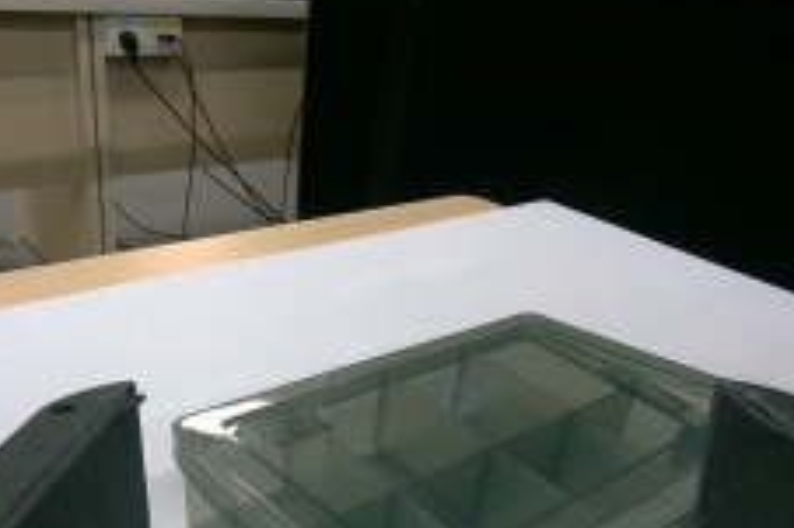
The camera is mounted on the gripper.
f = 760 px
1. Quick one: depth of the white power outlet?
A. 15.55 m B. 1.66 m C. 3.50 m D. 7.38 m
B
